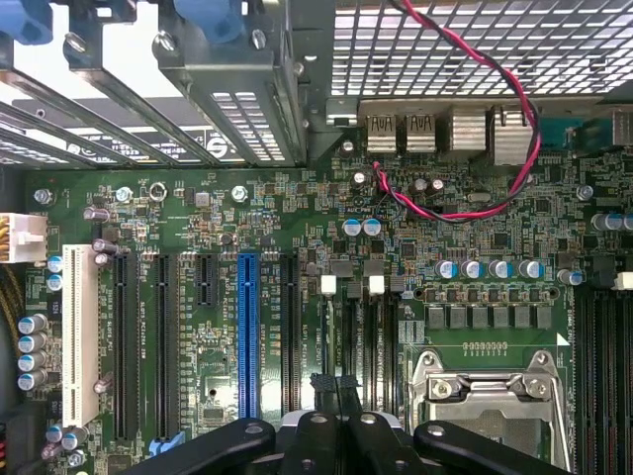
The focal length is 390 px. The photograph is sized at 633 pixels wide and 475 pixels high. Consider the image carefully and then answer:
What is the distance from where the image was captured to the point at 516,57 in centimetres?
12.4

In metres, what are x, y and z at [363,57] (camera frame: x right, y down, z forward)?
(0.015, -0.059, 0.124)

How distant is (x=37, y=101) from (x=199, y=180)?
9.0cm

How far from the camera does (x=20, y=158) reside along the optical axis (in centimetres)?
17.4

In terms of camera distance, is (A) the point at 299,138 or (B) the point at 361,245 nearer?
(A) the point at 299,138

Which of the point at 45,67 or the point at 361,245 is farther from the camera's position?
the point at 361,245

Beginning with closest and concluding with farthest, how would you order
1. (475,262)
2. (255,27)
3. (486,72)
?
(255,27)
(486,72)
(475,262)

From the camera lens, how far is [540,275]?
0.185 meters

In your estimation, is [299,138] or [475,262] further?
[475,262]

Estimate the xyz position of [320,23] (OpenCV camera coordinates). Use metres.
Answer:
(0.001, -0.058, 0.103)

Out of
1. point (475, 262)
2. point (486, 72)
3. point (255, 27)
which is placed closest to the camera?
point (255, 27)

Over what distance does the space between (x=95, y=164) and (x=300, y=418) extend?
0.519 feet

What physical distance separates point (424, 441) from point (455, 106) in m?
0.131

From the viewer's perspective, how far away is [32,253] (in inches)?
7.29

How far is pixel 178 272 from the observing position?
0.641 ft

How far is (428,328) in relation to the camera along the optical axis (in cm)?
19.1

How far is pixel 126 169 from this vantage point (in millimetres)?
195

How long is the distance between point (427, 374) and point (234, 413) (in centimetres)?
9.7

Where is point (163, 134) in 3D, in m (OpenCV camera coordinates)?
(-0.055, -0.039, 0.141)

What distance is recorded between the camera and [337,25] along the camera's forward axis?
0.343 ft

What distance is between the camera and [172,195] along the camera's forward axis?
0.195 meters

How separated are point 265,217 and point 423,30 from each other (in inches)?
4.46

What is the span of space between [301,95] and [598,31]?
90 mm
